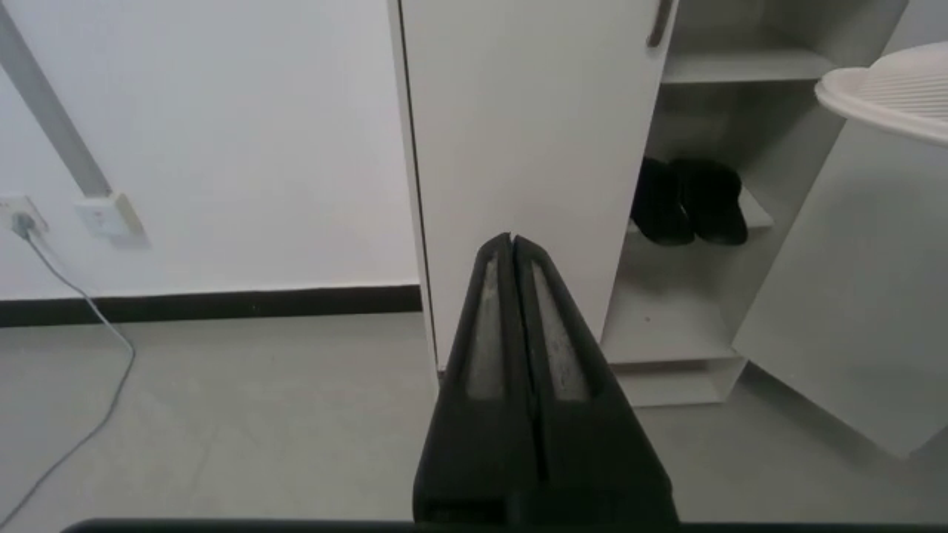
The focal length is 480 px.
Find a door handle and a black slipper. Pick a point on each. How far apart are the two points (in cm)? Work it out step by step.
Door handle: pixel (656, 36), depth ≈ 49.9 cm
Black slipper: pixel (713, 185), depth ≈ 80.8 cm
Difference in the image plane ≈ 23.7 cm
Depth difference = 80.8 - 49.9 = 30.9 cm
Total distance = √(difference in the image plane² + depth difference²) = √(23.7² + 30.9²) = 38.9 cm
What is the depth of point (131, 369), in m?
1.077
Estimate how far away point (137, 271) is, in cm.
108.4
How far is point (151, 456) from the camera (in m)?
0.927
